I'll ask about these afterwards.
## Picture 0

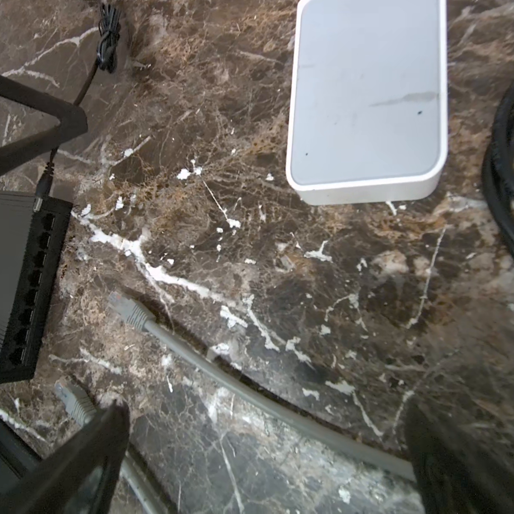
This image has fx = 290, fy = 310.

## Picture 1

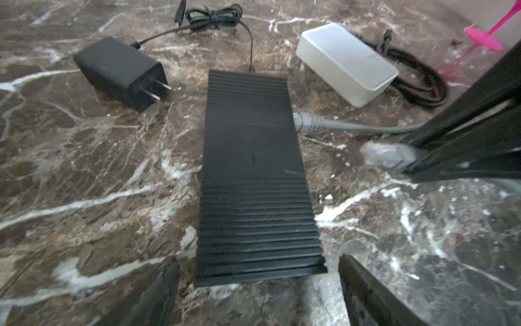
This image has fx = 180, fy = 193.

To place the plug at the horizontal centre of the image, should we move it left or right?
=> right
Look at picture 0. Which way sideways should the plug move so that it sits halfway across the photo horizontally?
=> right
